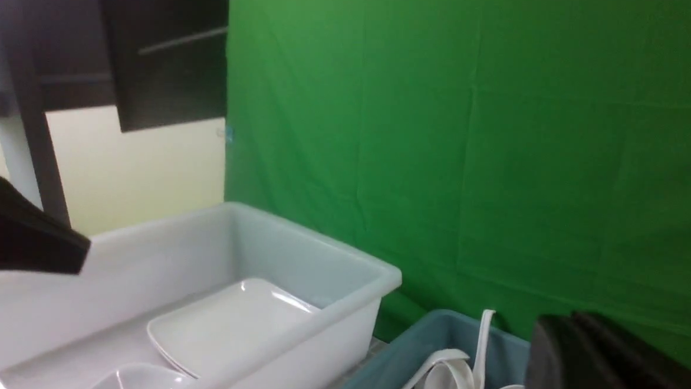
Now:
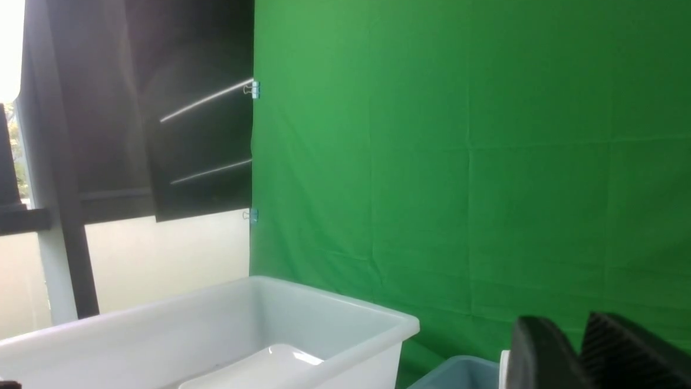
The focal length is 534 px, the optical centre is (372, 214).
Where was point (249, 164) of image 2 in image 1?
[223, 70]
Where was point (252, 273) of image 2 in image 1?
[227, 198]
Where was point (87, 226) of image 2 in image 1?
[47, 114]
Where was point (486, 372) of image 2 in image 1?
[465, 329]
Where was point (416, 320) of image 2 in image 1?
[399, 272]
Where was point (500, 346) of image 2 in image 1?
[483, 305]
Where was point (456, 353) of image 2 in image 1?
[436, 306]
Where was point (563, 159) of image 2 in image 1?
[579, 121]
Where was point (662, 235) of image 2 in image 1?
[674, 219]
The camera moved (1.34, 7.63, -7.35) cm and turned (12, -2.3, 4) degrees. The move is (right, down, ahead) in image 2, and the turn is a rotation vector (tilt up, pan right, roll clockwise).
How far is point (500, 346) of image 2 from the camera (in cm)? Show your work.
Same point in image 1: (483, 305)
Lens distortion: small
With the camera's turn undone = (483, 305) rotated by (-12, 2.3, -4) degrees = (524, 418)
Shift in y = 418 - 346 = 72 px
Pixels from centre = 418 - 214 = 204 px
Depth = (focal length × move down - pixels from centre × move ahead) / shift = (534 × 7.63 - 204 × (-7.35)) / 72 = (4074.42 - (-1499.4)) / 72 = 5573.82 / 72 = 77.4 cm
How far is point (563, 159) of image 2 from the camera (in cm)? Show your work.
Same point in image 1: (579, 121)
Lens distortion: small
With the camera's turn undone = (579, 121) rotated by (-12, 2.3, -4) degrees = (597, 218)
Shift in y = 218 - 159 = 59 px
Pixels from centre = 218 - 214 = 4 px
Depth = (focal length × move down - pixels from centre × move ahead) / shift = (534 × 7.63 - 4 × (-7.35)) / 59 = (4074.42 - (-29.4)) / 59 = 4103.82 / 59 = 69.6 cm
